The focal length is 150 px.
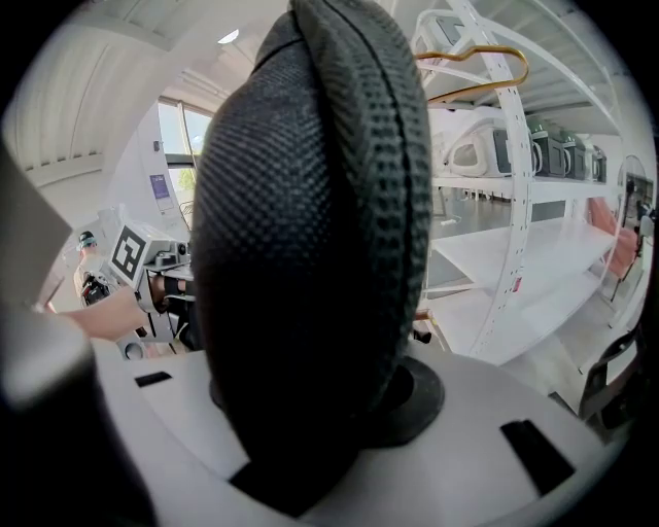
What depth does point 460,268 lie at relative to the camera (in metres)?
0.569

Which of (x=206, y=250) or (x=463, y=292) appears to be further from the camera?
(x=463, y=292)

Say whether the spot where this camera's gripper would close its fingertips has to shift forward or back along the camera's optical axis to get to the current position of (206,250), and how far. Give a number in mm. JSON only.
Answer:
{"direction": "back", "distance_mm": 47}

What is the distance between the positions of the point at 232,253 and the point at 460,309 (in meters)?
1.331

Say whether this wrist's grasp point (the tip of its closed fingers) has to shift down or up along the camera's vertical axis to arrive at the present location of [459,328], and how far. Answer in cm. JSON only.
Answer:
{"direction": "down", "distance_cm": 39.6}

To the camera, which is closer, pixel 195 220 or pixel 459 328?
pixel 195 220

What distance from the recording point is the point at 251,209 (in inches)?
2.33

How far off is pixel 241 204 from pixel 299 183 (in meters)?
0.026

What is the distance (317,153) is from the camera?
0.062m

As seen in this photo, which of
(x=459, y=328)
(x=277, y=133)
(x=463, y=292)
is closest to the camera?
(x=277, y=133)

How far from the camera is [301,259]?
0.063 meters

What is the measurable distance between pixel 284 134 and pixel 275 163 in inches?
0.63

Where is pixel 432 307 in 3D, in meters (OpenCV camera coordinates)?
(0.764, 0.358, 0.997)

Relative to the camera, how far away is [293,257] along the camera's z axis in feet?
0.204

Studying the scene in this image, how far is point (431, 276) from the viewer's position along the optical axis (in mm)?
979

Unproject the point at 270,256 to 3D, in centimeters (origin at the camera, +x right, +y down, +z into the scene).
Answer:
(-2.4, -0.1, 6.1)

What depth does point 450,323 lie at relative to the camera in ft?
2.731

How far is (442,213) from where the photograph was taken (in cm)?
233.7

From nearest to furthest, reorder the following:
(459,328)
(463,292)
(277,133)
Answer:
(277,133) < (459,328) < (463,292)

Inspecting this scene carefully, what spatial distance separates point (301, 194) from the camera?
0.201 ft

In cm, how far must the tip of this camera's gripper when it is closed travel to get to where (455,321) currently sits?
117.2

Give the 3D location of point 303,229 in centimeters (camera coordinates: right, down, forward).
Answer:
(-1.1, -1.2, 6.2)

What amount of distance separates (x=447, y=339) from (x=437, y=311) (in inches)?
9.33

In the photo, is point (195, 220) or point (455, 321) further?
point (455, 321)

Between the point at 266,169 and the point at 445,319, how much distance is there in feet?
4.062

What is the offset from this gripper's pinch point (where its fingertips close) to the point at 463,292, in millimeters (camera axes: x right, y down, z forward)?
(1071, 216, 885)

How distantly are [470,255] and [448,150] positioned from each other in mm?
498
